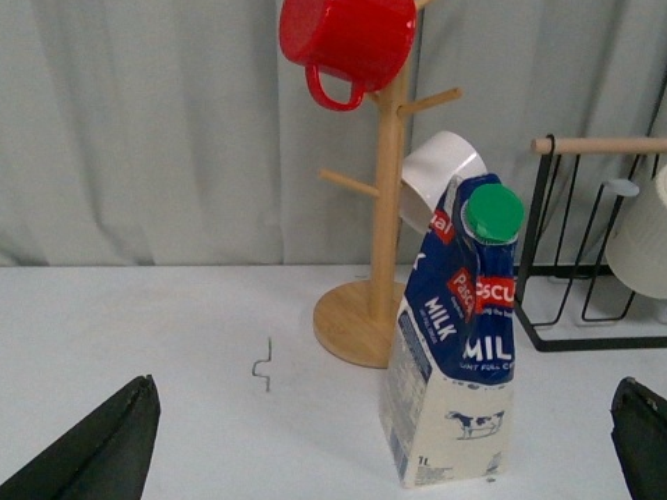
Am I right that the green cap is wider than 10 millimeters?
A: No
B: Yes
B
